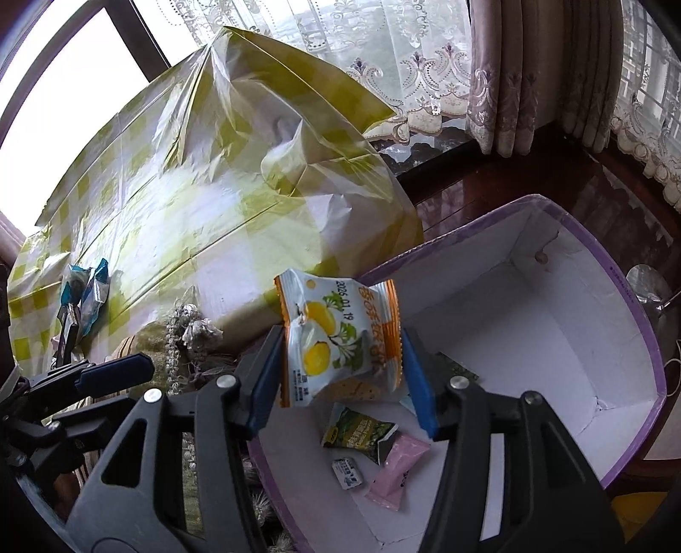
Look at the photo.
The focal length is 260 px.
How far is the pink packet @ <398, 472> from me, looking through this camera? 7.3 inches
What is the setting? Indoors, by curtained windows
Who's farther from the camera here, the spot at pixel <226, 174> or the small white candy @ <347, 468>? The spot at pixel <226, 174>
How far are the spot at pixel <365, 260> and the small white candy @ <347, 468> from each other? 7.9 inches
Is it the spot at pixel <186, 113> or the dark wooden floor @ <489, 187> that's closer to the camera? The spot at pixel <186, 113>
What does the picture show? A black gripper with blue pads holds a small orange-and-white packet with yellow fruit on it above a white box containing a few other wrapped items, beside a checked cover and curtained windows.
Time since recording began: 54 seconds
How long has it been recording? It has been recording for 54 seconds.
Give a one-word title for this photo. Gripping
